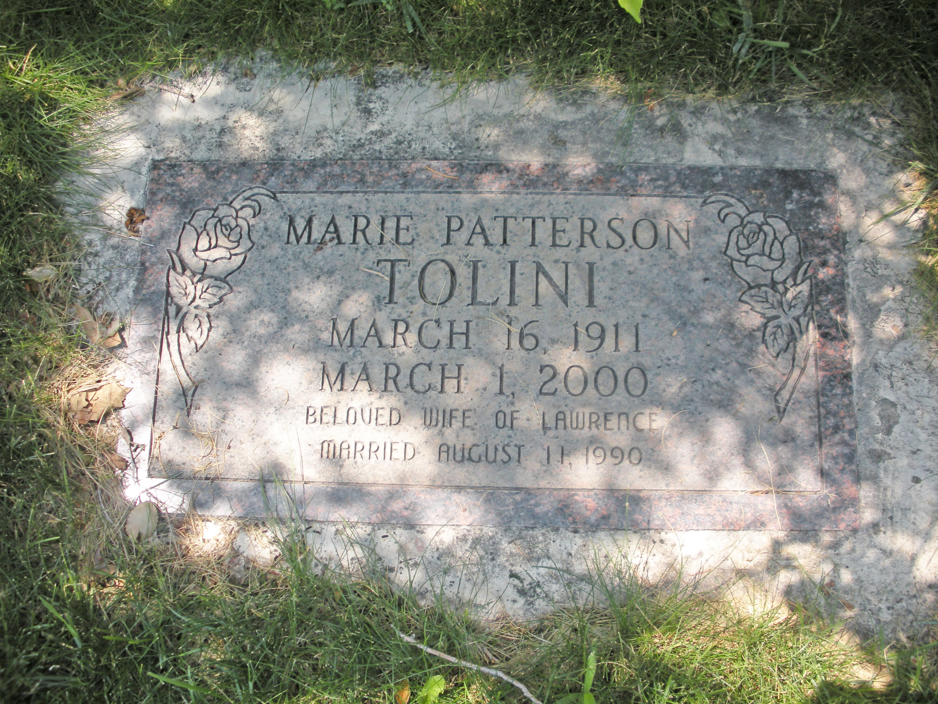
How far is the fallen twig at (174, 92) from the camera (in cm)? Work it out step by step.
Edge pixels: (147, 83), (195, 100)
Real size ≈ 4.7 cm
Size in pixels = √((195 − 147)² + (100 − 83)²) = 51 px
Focal length ≈ 950 px
Depth = focal length × real size / size in pixels = 950 × 4.7 / 51 = 87.5 cm
